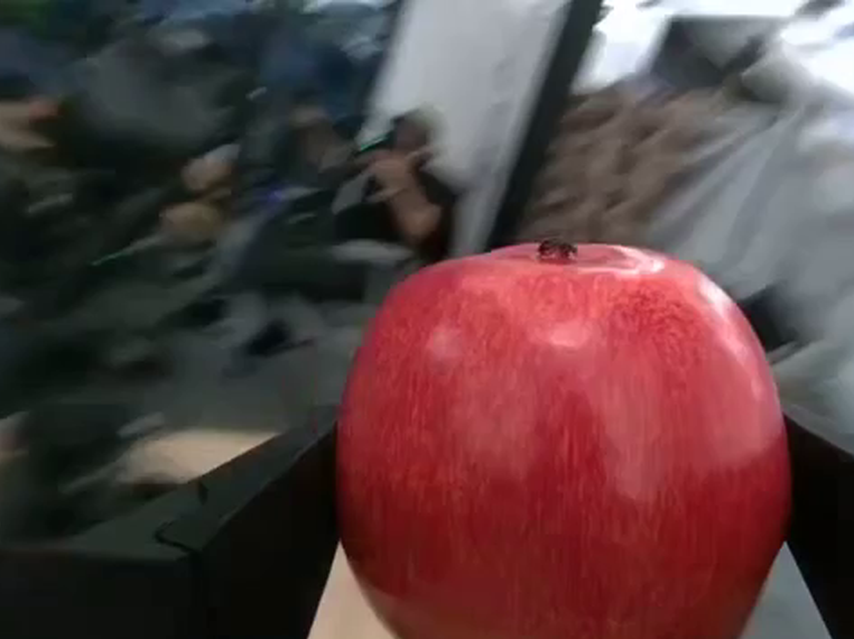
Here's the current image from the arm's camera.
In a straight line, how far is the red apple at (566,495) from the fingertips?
37 mm.
